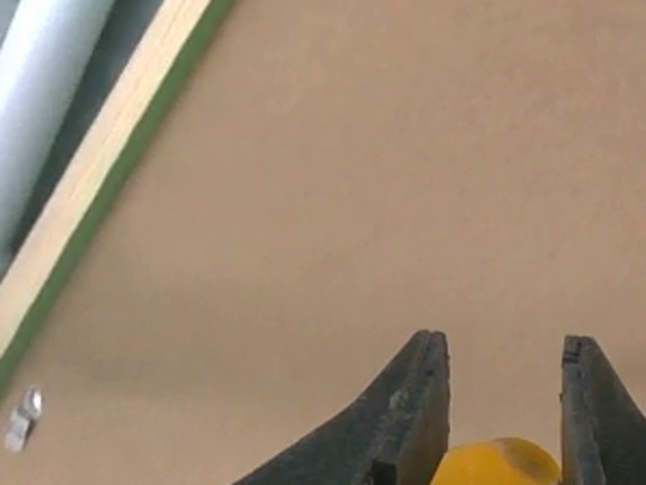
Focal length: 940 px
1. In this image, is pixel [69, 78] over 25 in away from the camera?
Nope
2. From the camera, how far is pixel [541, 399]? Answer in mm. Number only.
108
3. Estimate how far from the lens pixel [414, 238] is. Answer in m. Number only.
0.269
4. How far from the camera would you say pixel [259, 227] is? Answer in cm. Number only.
29.7
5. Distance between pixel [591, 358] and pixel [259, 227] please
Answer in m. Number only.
0.184
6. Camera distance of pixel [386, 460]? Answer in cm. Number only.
9.3
